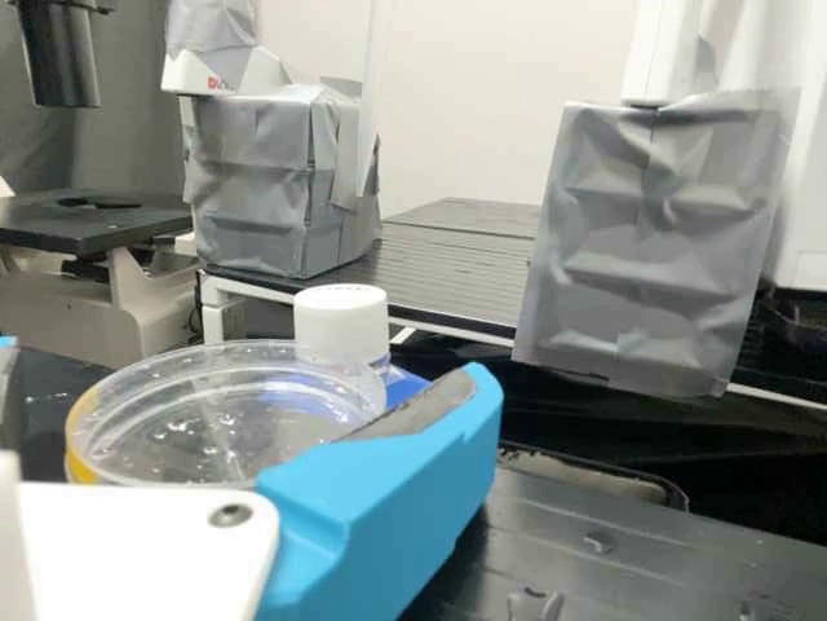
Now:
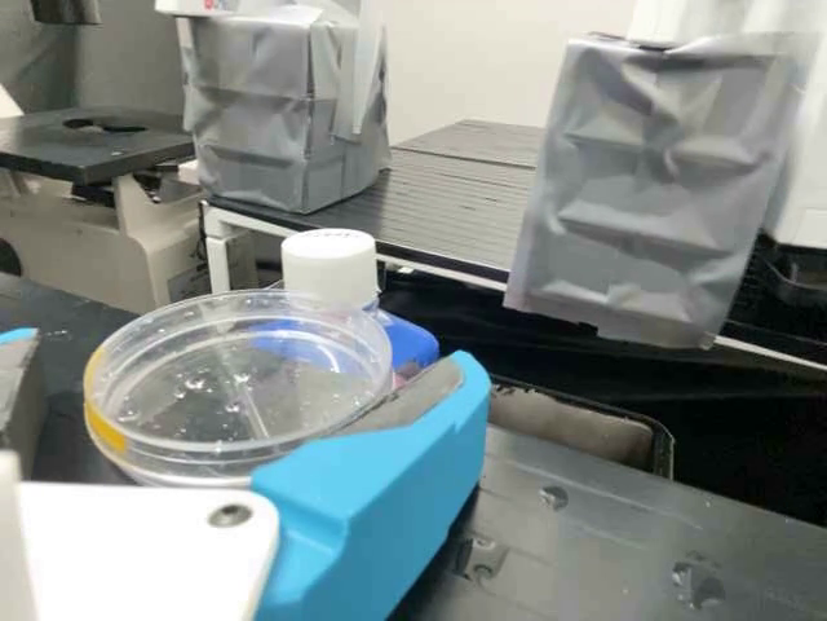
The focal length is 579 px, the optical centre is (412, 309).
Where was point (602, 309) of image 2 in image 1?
[612, 359]
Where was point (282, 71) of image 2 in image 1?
[283, 144]
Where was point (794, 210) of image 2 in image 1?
[790, 255]
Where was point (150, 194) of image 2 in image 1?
[144, 268]
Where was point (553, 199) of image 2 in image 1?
[558, 251]
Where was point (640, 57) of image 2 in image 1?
[634, 115]
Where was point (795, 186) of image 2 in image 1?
[790, 232]
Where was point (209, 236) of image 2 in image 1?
[206, 304]
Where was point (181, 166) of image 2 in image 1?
[178, 238]
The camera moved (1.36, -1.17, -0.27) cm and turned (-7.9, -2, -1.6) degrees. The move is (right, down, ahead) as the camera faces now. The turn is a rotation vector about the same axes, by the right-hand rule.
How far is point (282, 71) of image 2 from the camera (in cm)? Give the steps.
Match in image 1: (283, 144)
Lens distortion: small
With the camera's turn undone = (283, 144) rotated by (7.9, 2, 1.6) degrees = (304, 52)
Disparity in x = 304 - 282 = 22 px
Pixels from centre = 304 - 412 = -108 px
Depth = (focal length · move right - pixels from centre · move ahead) / disparity = (579 · 1.36 - (-108) · (-0.27)) / 22 = (787.44 - 29.16) / 22 = 758.28 / 22 = 34.5 cm
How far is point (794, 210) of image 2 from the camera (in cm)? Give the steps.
Match in image 1: (790, 255)
Lens distortion: small
With the camera's turn undone = (790, 255) rotated by (7.9, 2, 1.6) degrees = (831, 182)
Disparity in x = 831 - 794 = 37 px
Pixels from centre = 831 - 412 = 419 px
Depth = (focal length · move right - pixels from centre · move ahead) / disparity = (579 · 1.36 - 419 · (-0.27)) / 37 = (787.44 - (-113.13)) / 37 = 900.57 / 37 = 24.3 cm
